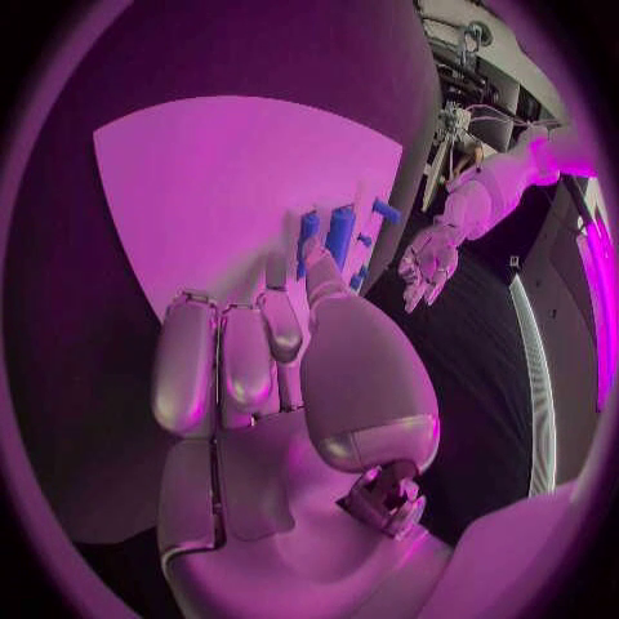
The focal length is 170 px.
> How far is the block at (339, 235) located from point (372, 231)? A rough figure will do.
Roughly 17 centimeters.
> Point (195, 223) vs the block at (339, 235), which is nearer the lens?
Point (195, 223).
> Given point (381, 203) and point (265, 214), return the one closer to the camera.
Point (265, 214).
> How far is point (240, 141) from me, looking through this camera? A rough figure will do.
Roughly 8 centimeters.
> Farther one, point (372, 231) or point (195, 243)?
Point (372, 231).
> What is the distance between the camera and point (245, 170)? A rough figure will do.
Roughly 9 centimeters.
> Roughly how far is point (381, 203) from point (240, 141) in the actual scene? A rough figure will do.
Roughly 22 centimeters.
